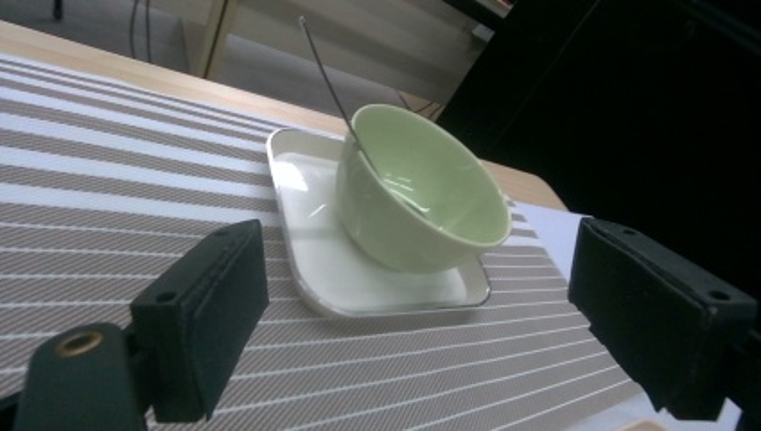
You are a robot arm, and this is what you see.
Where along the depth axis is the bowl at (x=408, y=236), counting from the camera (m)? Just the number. 0.212
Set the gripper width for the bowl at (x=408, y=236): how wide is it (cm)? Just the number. 9.5
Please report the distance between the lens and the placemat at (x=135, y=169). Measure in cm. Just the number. 21.2
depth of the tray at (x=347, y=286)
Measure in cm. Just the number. 23.2
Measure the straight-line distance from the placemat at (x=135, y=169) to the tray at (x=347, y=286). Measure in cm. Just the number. 13.4
